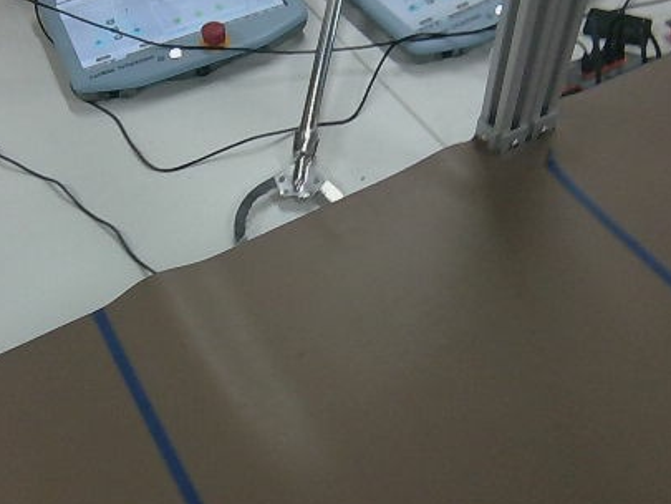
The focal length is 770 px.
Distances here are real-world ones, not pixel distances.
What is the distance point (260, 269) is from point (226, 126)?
0.876 feet

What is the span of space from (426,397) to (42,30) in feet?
2.171

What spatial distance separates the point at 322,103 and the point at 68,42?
0.970 feet

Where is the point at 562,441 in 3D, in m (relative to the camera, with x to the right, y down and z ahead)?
(0.142, 0.119, 0.493)

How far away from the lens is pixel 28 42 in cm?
88.8

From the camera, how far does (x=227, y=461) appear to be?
19.70 inches

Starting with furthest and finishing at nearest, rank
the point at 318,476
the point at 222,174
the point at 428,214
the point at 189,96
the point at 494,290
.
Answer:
1. the point at 189,96
2. the point at 222,174
3. the point at 428,214
4. the point at 494,290
5. the point at 318,476

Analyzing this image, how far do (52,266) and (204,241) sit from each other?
0.486 feet

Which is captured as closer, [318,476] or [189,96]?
[318,476]

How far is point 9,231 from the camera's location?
2.432 ft

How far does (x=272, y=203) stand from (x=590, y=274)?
0.290 m

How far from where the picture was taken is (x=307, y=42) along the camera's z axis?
2.773ft

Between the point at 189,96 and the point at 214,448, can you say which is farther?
the point at 189,96

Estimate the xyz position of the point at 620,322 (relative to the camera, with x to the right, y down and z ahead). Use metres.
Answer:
(0.192, 0.048, 0.533)

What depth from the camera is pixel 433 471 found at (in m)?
0.489

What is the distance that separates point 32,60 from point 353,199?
0.487 m

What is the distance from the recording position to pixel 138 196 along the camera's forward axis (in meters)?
0.751

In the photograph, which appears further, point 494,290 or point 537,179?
point 537,179

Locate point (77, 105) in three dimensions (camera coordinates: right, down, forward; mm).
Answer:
(-282, -160, 826)

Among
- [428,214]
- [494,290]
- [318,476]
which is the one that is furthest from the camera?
[428,214]

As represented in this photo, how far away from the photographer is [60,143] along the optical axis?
0.799 m

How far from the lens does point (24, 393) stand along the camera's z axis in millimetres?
535

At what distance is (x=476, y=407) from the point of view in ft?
1.669
